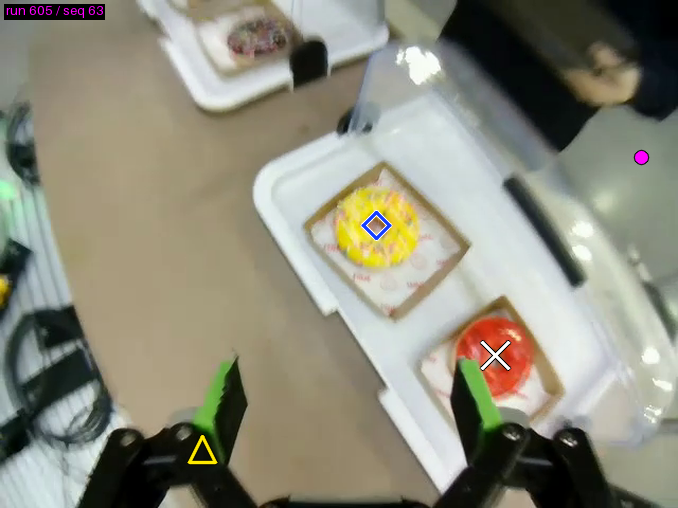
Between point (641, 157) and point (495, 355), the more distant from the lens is point (641, 157).
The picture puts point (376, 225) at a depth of 41.6 centimetres.
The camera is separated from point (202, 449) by 8.6 centimetres.
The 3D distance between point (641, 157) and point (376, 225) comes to 225.9 centimetres.
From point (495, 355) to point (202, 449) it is 37.1 centimetres.
